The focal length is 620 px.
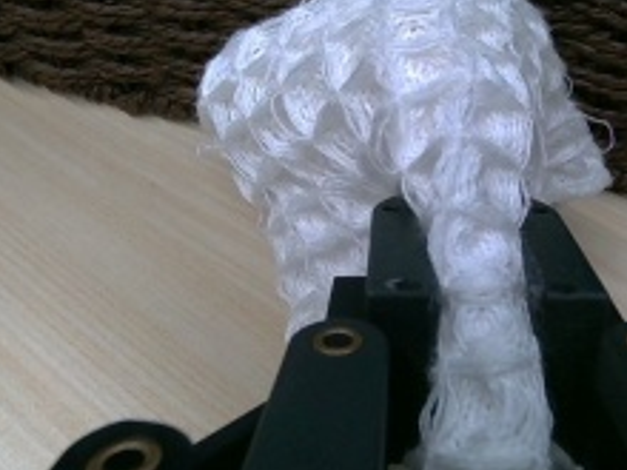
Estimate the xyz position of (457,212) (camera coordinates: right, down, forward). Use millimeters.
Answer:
(21, -3, 88)

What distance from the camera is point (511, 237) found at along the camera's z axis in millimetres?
87

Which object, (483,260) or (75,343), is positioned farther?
(75,343)

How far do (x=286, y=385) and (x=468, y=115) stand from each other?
5.1cm

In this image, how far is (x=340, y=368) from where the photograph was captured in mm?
68

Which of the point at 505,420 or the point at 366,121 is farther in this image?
the point at 366,121

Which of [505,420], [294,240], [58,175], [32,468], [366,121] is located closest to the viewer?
[505,420]

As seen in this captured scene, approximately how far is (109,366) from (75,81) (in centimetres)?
10.5

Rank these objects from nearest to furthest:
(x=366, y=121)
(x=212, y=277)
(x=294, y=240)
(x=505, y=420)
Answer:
(x=505, y=420) → (x=366, y=121) → (x=294, y=240) → (x=212, y=277)

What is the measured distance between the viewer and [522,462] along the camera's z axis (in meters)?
0.074

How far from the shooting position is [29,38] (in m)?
0.215

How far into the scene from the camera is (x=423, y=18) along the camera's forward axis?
0.106 m

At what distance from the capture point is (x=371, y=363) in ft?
0.224

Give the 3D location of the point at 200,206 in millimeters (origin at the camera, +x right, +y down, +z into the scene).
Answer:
(-36, -10, 207)

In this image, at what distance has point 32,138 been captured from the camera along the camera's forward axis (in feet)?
0.748

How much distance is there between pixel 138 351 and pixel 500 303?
0.409ft

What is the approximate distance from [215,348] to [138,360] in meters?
0.021

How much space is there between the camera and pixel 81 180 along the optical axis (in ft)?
0.708

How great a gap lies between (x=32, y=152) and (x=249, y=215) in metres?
0.080

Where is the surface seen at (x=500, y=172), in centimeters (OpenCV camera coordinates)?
(2.8, -0.9, 9.1)

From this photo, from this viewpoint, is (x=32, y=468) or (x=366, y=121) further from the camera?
(x=32, y=468)

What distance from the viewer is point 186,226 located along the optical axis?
203 mm
